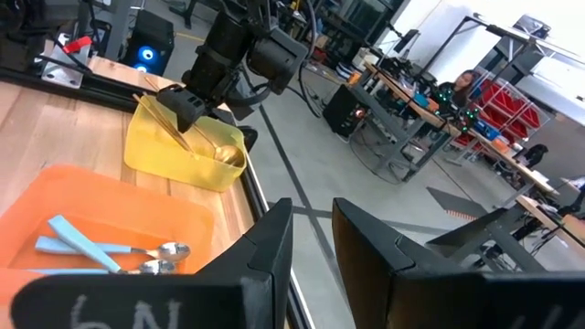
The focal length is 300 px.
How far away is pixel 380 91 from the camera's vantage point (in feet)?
12.66

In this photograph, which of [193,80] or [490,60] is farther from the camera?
[490,60]

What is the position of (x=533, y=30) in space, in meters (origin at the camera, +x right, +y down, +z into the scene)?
(3.878, -2.096, 4.708)

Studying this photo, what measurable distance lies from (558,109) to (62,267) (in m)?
6.42

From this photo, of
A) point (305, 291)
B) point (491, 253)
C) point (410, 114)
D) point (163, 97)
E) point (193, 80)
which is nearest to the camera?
point (163, 97)

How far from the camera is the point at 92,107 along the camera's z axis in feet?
1.67

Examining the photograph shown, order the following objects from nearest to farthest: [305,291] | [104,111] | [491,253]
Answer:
[104,111] < [305,291] < [491,253]

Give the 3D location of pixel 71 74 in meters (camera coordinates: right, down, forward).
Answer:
(-0.378, -0.151, 0.509)

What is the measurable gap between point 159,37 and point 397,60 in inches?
108.41

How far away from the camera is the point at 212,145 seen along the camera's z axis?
56.0 cm

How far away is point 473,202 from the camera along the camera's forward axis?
4.35 meters

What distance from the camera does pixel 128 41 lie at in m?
1.74

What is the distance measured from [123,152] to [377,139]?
366.2cm

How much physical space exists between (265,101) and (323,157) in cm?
94.2

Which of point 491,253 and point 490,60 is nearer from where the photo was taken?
point 491,253

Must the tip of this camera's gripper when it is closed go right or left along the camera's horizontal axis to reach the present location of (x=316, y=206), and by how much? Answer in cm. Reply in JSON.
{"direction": "right", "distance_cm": 18.4}

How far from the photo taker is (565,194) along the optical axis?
3.89m

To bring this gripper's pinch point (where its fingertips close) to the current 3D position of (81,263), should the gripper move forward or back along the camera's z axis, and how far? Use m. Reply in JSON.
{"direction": "forward", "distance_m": 0.202}

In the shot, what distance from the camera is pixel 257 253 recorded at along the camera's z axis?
65mm

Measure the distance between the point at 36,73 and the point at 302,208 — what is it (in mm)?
1772

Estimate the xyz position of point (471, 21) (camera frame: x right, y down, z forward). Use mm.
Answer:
(2499, -1942, 4078)

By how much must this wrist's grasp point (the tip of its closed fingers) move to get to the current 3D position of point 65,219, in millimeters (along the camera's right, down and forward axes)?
(-250, 43, 204)

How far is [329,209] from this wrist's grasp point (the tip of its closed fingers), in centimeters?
222.8

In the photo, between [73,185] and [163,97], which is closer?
[73,185]

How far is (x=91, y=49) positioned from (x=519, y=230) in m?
3.21

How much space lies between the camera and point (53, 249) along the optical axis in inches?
11.86

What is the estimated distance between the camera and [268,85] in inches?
16.91
